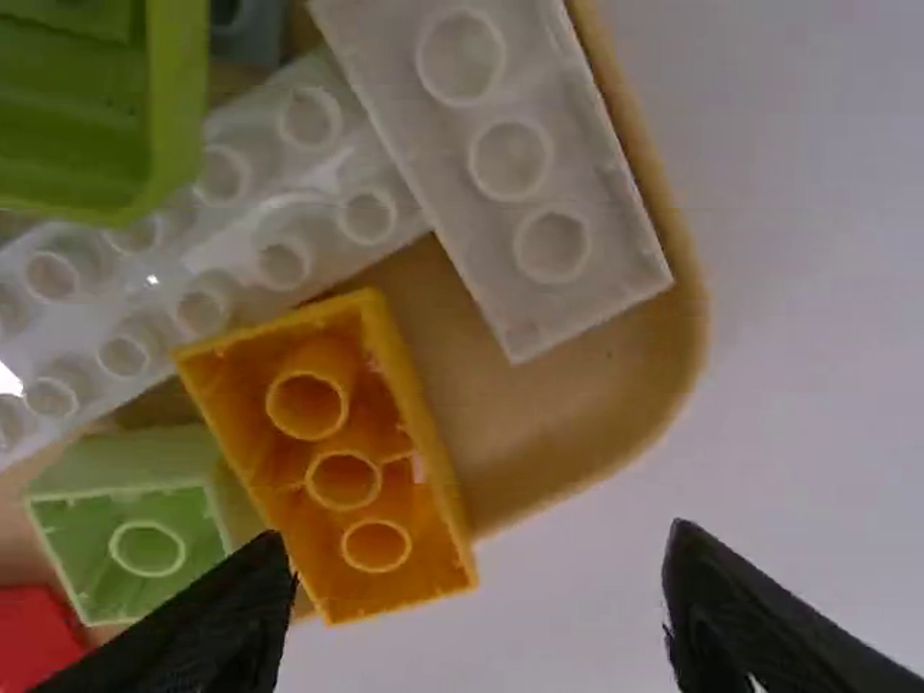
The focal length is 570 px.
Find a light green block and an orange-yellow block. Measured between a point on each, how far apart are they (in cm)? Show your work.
Light green block: at (137, 536), depth ≈ 10.4 cm
Orange-yellow block: at (344, 459), depth ≈ 10.3 cm
Difference in the image plane ≈ 4.1 cm
Depth difference = 10.4 - 10.3 = 0.1 cm
Total distance = sqrt(difference in the image plane^2 + depth difference^2) = sqrt(4.1^2 + 0.1^2) = 4.1 cm
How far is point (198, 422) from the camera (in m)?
0.11
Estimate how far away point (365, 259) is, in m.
0.10
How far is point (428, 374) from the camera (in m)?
0.12
